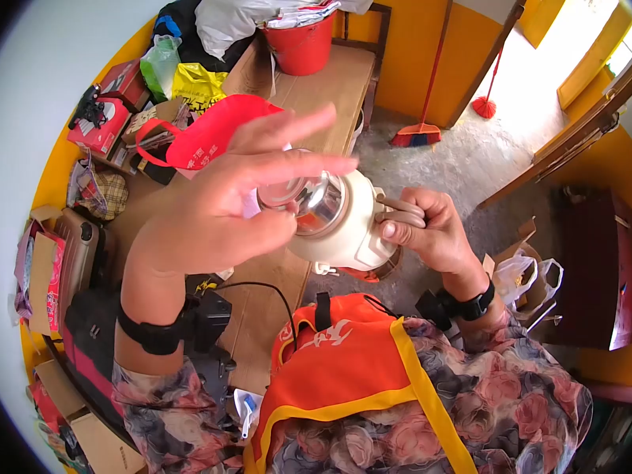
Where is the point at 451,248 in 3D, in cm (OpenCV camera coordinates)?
(12.7, 1.2, 20.3)

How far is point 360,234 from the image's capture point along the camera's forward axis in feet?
0.693

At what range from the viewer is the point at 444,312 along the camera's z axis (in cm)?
26.6

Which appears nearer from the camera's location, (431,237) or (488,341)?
(431,237)

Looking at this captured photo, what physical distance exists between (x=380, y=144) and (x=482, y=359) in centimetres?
144.9

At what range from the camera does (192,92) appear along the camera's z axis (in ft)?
2.772

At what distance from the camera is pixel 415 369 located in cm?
19.1

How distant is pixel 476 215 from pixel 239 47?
5.233 ft

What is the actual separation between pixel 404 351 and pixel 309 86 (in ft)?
3.664

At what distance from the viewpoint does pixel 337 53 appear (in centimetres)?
103.2

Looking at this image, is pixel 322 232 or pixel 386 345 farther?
pixel 386 345

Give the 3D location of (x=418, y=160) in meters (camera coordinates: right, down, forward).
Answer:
(0.663, -0.495, 1.424)

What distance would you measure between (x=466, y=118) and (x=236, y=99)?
66.79 inches

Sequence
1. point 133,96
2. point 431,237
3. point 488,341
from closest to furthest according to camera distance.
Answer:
point 431,237 < point 488,341 < point 133,96

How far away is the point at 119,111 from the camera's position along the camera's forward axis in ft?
2.166

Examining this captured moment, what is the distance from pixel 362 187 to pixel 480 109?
1996mm

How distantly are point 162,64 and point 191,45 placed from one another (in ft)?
0.611

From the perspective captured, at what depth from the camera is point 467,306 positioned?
0.806 ft

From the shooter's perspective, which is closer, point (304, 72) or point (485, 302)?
point (485, 302)

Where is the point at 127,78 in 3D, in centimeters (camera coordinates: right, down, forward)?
(-84.3, -67.0, 64.2)

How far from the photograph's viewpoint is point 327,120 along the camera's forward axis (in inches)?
6.22

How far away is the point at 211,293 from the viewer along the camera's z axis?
207 millimetres

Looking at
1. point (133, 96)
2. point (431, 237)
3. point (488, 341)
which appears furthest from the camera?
point (133, 96)
